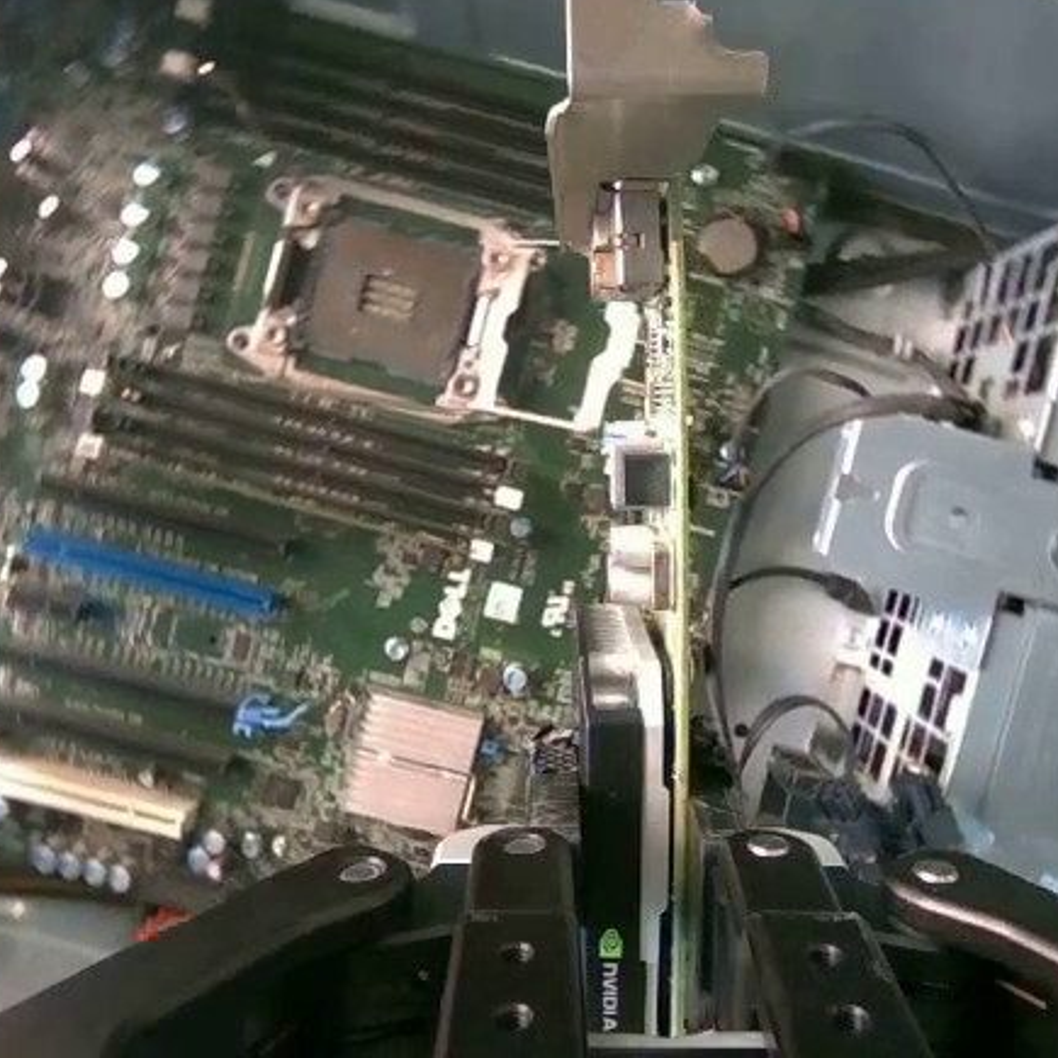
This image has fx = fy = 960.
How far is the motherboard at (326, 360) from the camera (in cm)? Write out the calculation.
Real span ≈ 31.1 cm
Edge pixels: (164, 900), (419, 52)
Span in pixels = √((419 − 164)² + (900 − 52)²) = 886 px
Distance from the camera = focal length × real span ÷ span in pixels = 960 × 31.1 ÷ 886 = 33.7 cm
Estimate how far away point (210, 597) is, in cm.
33.9
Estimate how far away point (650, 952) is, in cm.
12.8
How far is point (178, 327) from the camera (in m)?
0.341
